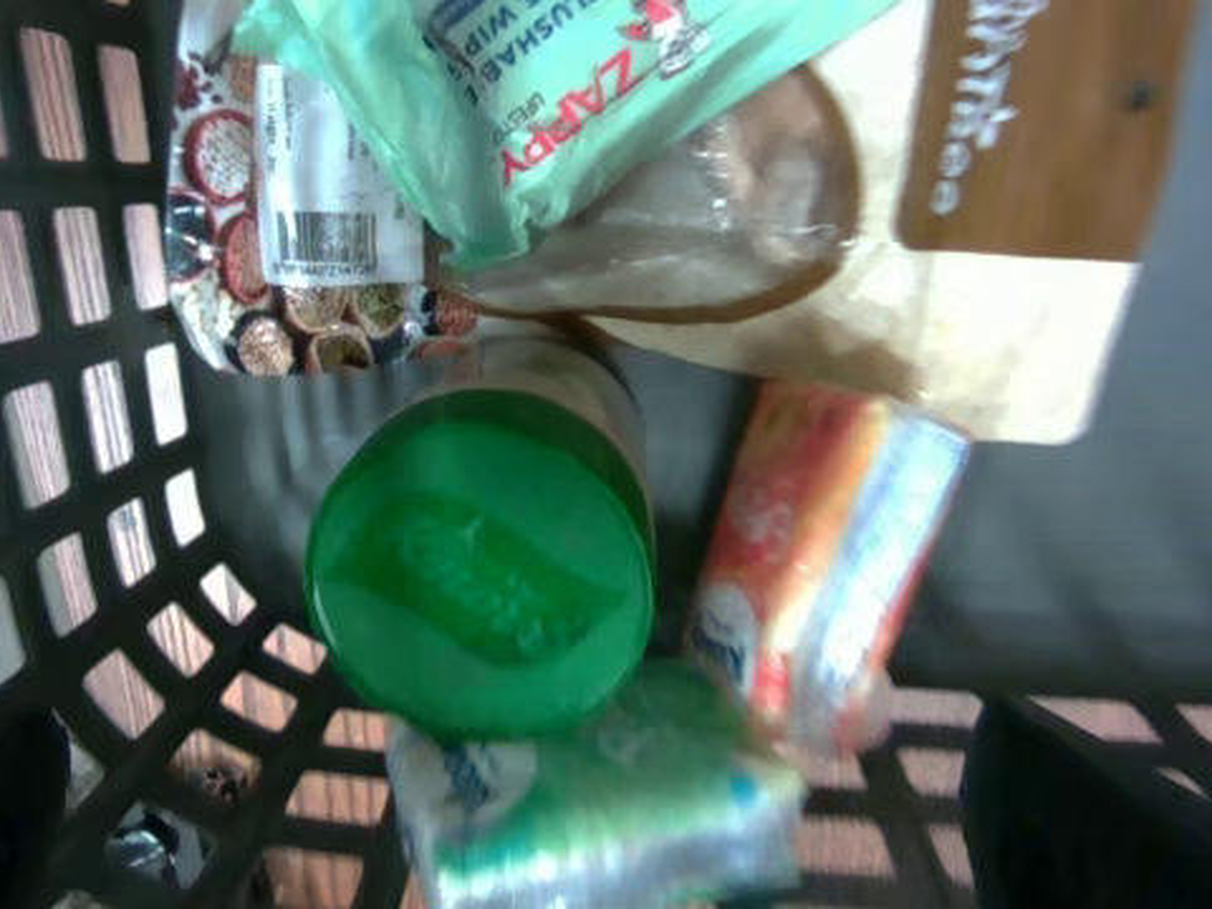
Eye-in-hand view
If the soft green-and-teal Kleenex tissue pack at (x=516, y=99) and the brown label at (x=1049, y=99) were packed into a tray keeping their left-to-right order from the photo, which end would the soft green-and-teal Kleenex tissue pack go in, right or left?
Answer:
left
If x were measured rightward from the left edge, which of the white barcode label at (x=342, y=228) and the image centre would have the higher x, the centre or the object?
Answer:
the centre
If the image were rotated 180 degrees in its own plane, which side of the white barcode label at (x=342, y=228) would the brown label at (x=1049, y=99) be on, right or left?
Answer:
left
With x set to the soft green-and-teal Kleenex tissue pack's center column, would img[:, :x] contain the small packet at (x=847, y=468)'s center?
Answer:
no
